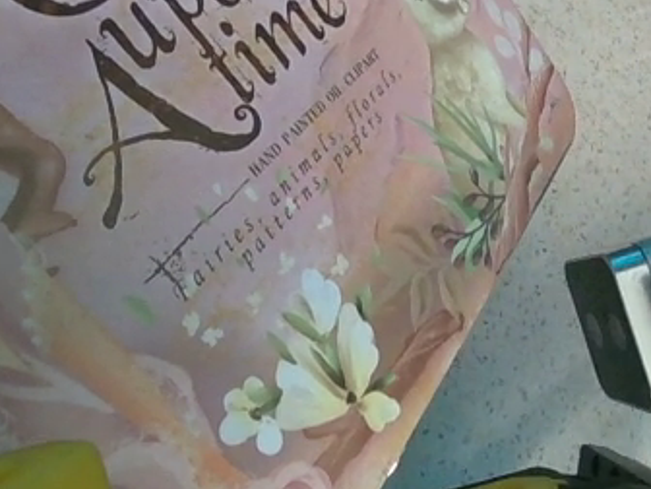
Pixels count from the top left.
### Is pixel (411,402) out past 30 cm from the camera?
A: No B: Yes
A: No

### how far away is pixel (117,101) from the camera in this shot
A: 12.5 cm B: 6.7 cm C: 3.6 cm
A: 12.5 cm

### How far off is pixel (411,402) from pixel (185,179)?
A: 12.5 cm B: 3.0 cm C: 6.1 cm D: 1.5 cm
C: 6.1 cm

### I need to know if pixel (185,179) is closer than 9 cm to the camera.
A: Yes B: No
B: No

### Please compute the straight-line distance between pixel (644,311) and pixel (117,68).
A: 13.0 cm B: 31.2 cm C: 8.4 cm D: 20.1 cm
A: 13.0 cm

